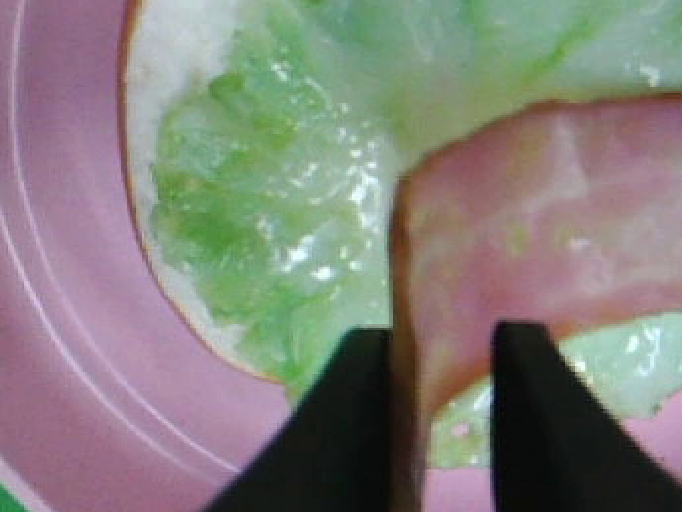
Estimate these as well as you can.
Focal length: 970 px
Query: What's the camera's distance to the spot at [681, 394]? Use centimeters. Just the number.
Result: 21.7
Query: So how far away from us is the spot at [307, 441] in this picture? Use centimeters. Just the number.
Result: 9.2
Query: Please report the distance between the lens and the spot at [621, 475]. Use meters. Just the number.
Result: 0.084
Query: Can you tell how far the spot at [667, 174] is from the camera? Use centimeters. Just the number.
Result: 15.7
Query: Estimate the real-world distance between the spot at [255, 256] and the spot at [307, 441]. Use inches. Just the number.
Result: 3.1
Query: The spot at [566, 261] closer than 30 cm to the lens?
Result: Yes.
